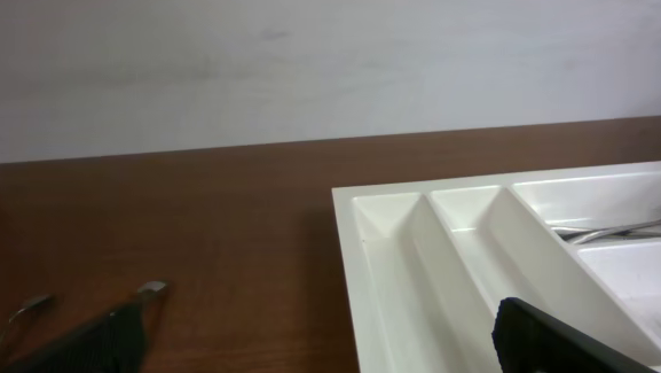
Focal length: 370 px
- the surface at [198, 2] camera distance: 20.0 inches
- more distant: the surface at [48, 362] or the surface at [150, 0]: The surface at [150, 0]
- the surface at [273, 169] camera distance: 20.9 inches
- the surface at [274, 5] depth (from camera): 20.3 inches
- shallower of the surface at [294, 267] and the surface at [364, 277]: The surface at [364, 277]
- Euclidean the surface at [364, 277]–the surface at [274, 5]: 16.3 inches
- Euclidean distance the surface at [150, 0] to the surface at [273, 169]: 11.2 inches
